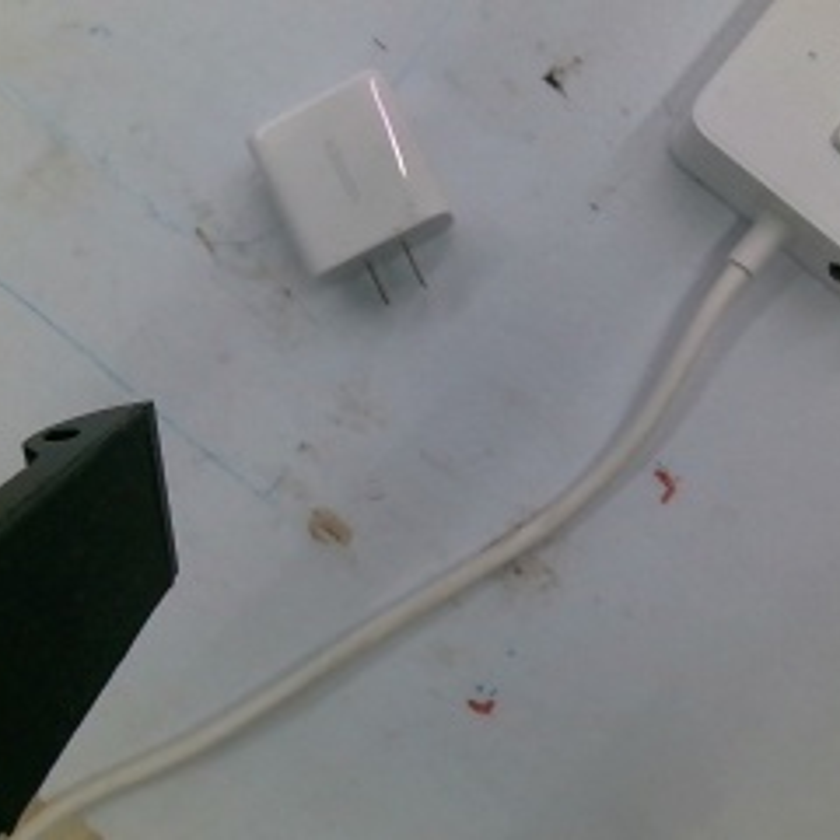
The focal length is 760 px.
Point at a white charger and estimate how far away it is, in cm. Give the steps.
Position in the image: (355, 187)
Opposite edges: (309, 104), (388, 256)
Span in pixels = √((388 - 309)² + (256 - 104)²) = 171 px
Real span ≈ 5.0 cm
Distance = focal length × real span / span in pixels = 760 × 5.0 / 171 = 22.2 cm
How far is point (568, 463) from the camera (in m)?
0.251
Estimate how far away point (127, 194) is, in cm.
25.6
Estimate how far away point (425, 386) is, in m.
0.253
